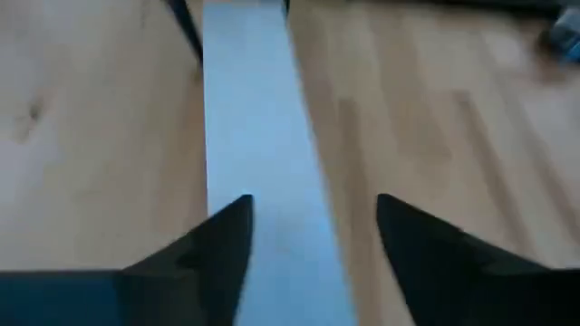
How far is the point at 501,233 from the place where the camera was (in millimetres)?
201

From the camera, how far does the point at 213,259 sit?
65 mm

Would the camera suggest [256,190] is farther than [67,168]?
No

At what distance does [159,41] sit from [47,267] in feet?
0.641

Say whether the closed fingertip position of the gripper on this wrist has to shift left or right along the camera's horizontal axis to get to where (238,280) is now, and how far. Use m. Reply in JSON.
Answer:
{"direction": "left", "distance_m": 0.025}

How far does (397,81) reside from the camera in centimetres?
27.0

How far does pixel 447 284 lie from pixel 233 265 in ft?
0.174

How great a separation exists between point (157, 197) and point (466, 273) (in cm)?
17.3

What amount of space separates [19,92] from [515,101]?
16.33 inches

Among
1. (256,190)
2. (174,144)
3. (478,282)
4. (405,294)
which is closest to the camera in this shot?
(478,282)

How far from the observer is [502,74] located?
29.3 centimetres

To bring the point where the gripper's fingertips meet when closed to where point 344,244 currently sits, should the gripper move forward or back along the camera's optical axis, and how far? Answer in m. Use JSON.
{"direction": "forward", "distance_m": 0.075}

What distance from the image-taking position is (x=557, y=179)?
0.231 metres

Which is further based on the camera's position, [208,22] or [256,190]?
[208,22]

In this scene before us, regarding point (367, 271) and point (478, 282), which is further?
point (367, 271)

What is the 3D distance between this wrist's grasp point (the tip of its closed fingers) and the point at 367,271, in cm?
9.0

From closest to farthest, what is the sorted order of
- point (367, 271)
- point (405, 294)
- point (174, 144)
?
point (405, 294), point (367, 271), point (174, 144)

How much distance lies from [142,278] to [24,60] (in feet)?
0.938

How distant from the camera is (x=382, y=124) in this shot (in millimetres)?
240

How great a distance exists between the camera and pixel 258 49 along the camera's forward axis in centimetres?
18.6

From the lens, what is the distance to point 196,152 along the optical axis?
206 mm

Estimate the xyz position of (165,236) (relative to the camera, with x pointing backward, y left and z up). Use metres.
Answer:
(-0.174, 0.072, -0.043)

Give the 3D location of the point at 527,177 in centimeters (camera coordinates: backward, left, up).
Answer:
(-22.9, -18.9, -1.0)

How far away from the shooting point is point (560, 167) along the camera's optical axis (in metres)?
0.238

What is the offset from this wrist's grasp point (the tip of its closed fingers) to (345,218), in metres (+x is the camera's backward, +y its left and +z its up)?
(-0.084, -0.028, -0.017)

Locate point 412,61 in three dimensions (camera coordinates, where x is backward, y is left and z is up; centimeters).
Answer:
(-28.8, -12.3, 10.1)

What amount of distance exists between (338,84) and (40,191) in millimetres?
228
